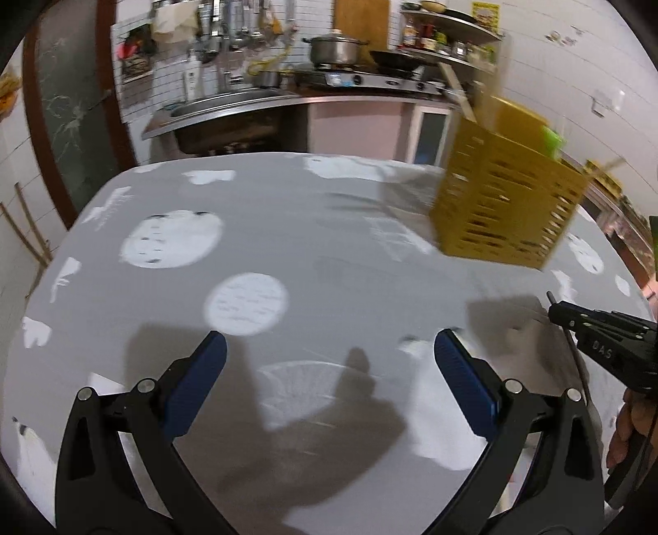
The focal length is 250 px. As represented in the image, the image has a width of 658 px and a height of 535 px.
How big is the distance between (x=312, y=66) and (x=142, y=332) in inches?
52.61

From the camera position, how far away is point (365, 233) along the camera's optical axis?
246 mm

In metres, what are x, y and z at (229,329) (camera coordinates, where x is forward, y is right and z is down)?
(0.167, -0.071, 0.048)

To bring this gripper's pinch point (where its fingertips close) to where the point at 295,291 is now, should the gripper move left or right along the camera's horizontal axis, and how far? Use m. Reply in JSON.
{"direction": "left", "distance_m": 0.025}

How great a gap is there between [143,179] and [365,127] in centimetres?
101.6

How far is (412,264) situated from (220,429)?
201 millimetres

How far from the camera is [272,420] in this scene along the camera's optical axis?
12.7 cm

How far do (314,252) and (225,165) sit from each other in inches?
9.03

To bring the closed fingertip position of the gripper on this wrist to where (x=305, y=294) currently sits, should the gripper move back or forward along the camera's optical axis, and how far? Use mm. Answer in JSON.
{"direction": "forward", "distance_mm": 63}

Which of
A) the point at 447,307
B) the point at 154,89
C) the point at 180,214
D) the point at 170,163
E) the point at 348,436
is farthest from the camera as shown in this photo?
the point at 154,89

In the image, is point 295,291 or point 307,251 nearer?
point 295,291

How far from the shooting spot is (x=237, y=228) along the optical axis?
0.792ft

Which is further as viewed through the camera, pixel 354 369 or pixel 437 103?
pixel 437 103

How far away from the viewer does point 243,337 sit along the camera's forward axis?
16.4 centimetres

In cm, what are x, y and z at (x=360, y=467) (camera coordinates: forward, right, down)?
(10.9, 1.8, 11.7)

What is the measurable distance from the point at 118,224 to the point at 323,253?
0.858ft

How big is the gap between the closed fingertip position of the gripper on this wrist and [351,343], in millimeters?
45

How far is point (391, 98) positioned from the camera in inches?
37.05

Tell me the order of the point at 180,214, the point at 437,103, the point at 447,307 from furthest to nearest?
the point at 437,103 → the point at 180,214 → the point at 447,307

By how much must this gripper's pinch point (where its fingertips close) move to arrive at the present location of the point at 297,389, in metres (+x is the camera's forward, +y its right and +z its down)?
(0.012, -0.019, 0.044)

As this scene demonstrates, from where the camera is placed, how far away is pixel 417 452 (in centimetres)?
11.4

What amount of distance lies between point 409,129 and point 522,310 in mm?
1227

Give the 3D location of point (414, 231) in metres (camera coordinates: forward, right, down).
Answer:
(0.255, 0.090, -0.032)

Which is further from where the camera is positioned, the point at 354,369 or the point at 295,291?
the point at 295,291

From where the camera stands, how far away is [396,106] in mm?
1055

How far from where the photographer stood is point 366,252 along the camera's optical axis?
0.747ft

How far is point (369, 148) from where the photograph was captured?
1.168m
